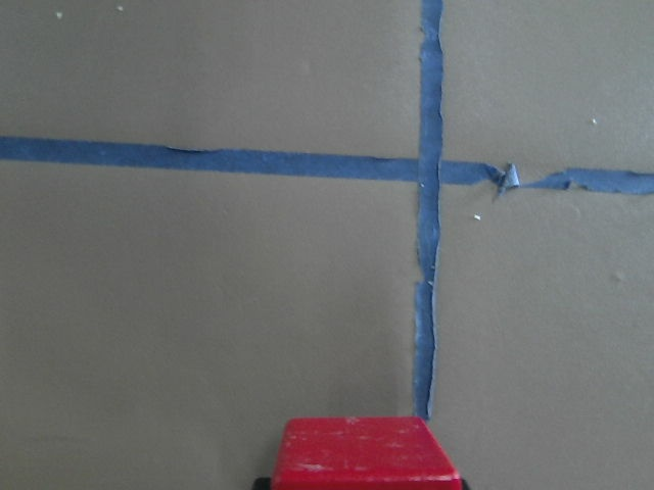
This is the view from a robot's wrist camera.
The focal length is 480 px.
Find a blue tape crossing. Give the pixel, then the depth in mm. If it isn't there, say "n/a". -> (429, 169), 201mm
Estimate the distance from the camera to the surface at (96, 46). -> Roughly 201mm.
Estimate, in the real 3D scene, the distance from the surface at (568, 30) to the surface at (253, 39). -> That's roughly 140mm.
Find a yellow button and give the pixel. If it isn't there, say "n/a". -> n/a
